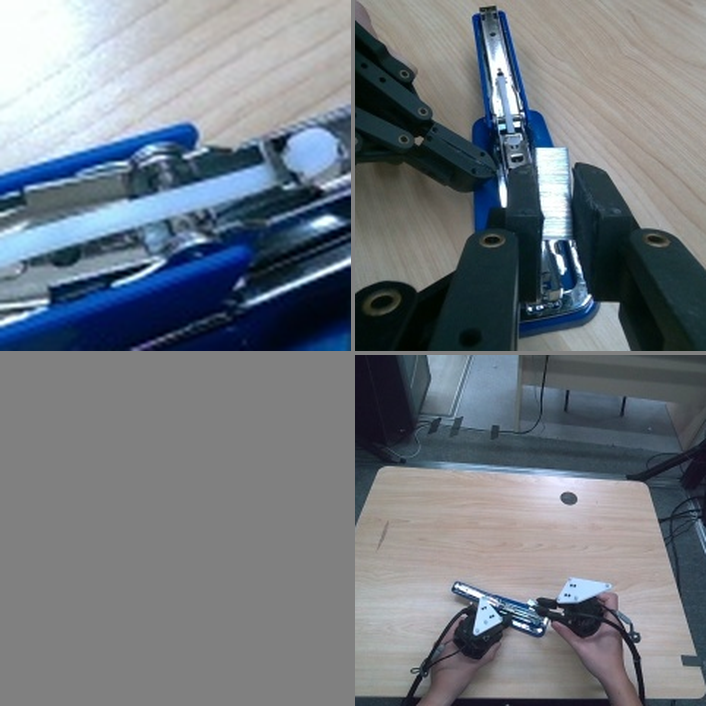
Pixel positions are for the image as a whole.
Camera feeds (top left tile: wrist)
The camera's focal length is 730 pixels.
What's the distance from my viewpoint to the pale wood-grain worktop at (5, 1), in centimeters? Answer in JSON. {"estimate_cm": 18.8}
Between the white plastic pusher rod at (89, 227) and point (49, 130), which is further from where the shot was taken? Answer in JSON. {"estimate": "point (49, 130)"}
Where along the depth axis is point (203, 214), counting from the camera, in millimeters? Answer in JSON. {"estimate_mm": 99}
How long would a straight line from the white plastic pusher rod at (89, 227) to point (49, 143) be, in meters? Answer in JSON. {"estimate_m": 0.058}
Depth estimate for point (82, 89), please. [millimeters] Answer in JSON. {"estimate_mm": 164}
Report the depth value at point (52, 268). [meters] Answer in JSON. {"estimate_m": 0.097}
